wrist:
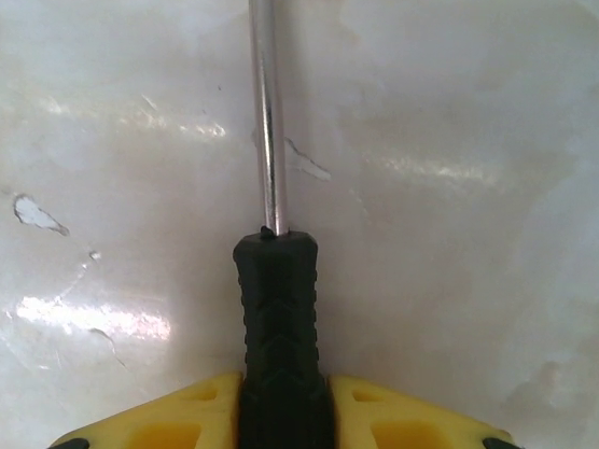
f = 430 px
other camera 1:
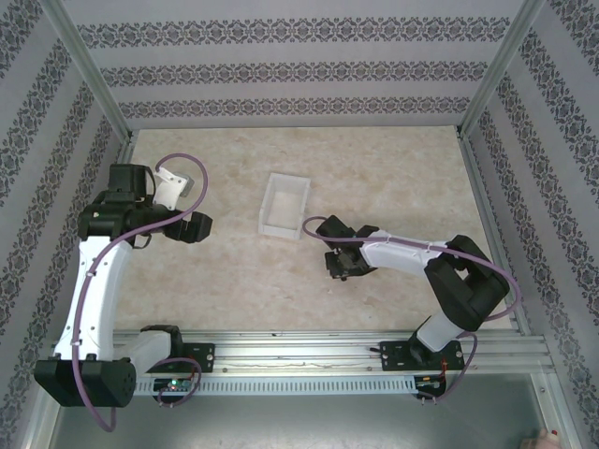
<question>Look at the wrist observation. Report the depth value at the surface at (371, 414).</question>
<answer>roughly 0.071 m</answer>
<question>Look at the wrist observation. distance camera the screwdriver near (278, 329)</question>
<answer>roughly 0.076 m</answer>
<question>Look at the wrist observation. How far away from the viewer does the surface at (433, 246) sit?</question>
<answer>roughly 0.088 m</answer>
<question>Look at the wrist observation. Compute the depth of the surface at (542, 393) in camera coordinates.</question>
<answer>roughly 0.095 m</answer>
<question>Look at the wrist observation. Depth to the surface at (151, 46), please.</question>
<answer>roughly 0.079 m</answer>
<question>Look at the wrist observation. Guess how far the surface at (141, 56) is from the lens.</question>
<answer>roughly 0.079 m</answer>
